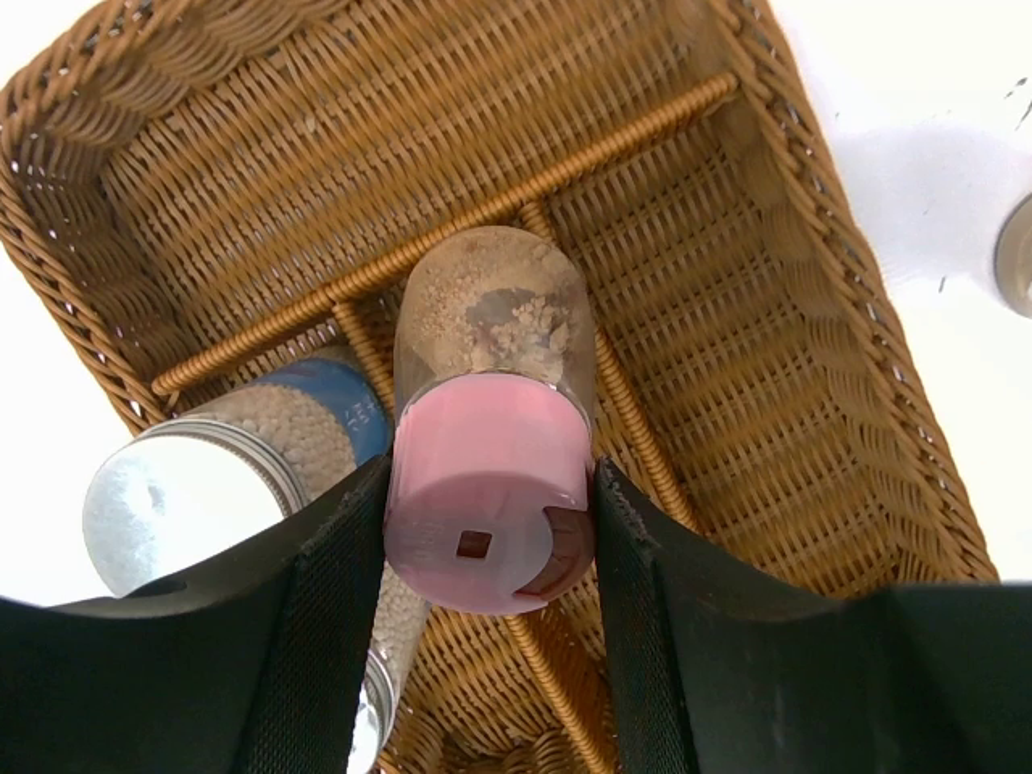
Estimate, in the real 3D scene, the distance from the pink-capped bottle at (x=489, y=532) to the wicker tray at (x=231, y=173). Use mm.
241 millimeters

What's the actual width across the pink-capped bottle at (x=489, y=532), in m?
0.043 meters

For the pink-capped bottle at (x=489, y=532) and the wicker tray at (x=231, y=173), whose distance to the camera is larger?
the wicker tray

